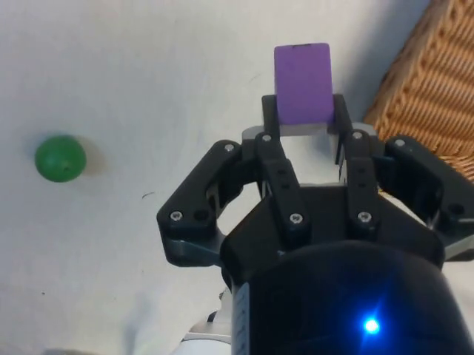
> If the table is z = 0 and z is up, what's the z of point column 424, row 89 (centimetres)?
Its height is 1.7 cm.
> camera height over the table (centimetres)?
The camera is at 38.0 cm.
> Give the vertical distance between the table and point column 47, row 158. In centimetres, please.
Its height is 3.9 cm.
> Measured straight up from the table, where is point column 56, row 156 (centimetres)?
Its height is 3.8 cm.
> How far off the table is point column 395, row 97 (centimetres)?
It's 6.7 cm up.
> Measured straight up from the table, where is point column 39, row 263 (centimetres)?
It's 0.0 cm up.
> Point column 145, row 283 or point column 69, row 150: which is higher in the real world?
Point column 69, row 150 is higher.
